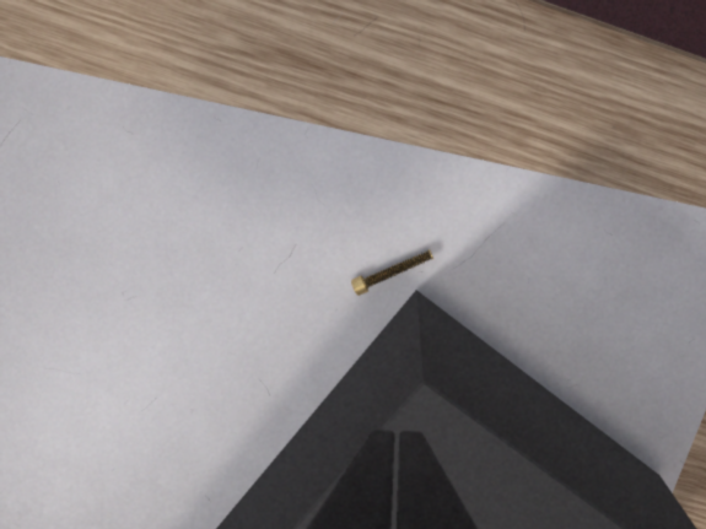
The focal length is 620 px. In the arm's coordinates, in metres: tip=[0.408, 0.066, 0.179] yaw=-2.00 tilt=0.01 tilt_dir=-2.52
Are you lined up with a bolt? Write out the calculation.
Bolt: pixel (388, 273)
Going straight down, the gripper lands at: (398, 248)
Offset right in the picture: about -0.004 m
Offset up in the picture: about -0.010 m
Picture right, in the arm's axes = (cos(yaw), sin(yaw)) = (cos(-2.00), sin(-2.00)) = (-0.416, -0.909)
Picture up, in the arm's axes = (-sin(yaw), cos(yaw)) = (0.909, -0.416)
Move = offset right * picture right + offset up * picture up = -0.004 * (-0.416, -0.909) + (-0.010) * (0.909, -0.416) = (-0.007, 0.008) m
New position = tip + move = (0.408, 0.066) + (-0.007, 0.008) = (0.401, 0.074) m
Distance to move = sqrt((-0.007)^2 + 0.008^2) = 0.011 m
Lined up (within 0.02 m)? 0.011 < 0.02, so yes
